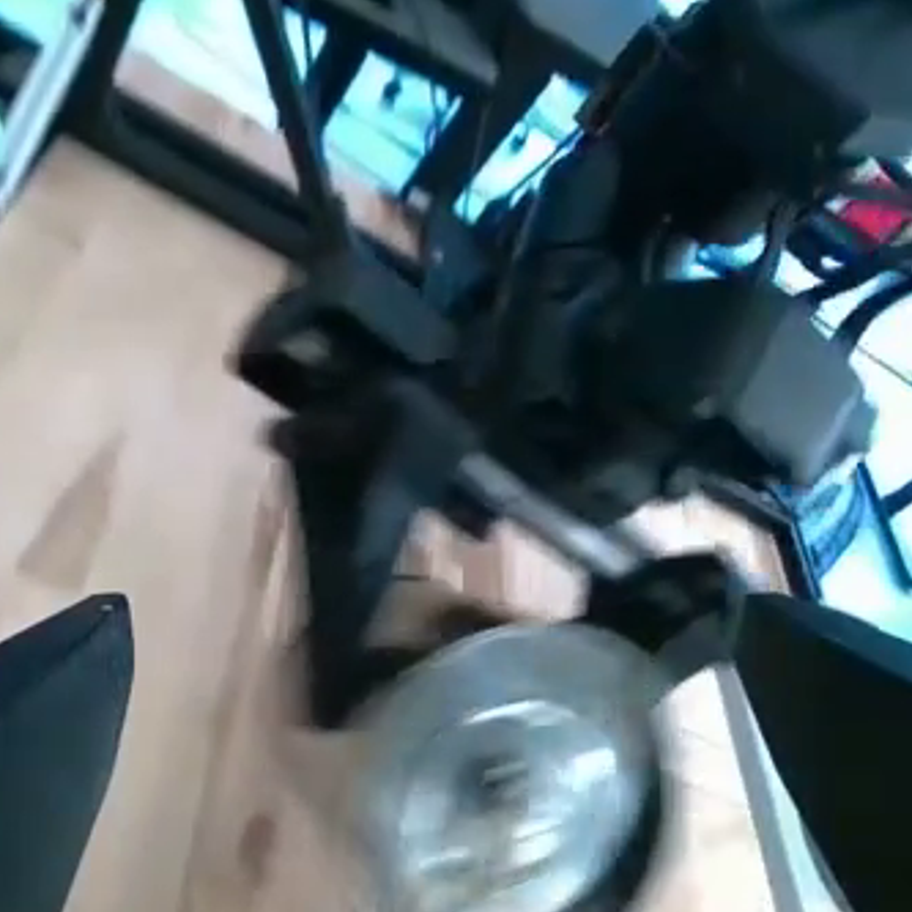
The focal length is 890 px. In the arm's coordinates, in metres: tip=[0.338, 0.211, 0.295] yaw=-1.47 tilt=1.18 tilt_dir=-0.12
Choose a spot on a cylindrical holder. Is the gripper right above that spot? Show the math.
Cylindrical holder: at (477, 787)
Where the gripper would land: below the image
Error right in the image: about 0.047 m
Error up in the image: about 0.014 m
Image right, in the arm's axes = (cos(yaw), sin(yaw)) = (cos(-1.47), sin(-1.47)) = (0.101, -0.995)
Image up, in the arm's axes = (-sin(yaw), cos(yaw)) = (0.995, 0.101)
Move = error right * image right + error up * image up = 0.047 * (0.101, -0.995) + 0.014 * (0.995, 0.101) = (0.019, -0.045) m
Goal = tip + move = (0.338, 0.211) + (0.019, -0.045) = (0.357, 0.166) m
Length of the move = sqrt(0.019^2 + (-0.045)^2) = 0.049 m
Lined up (within 0.02 m)? 0.049 >= 0.02, so no
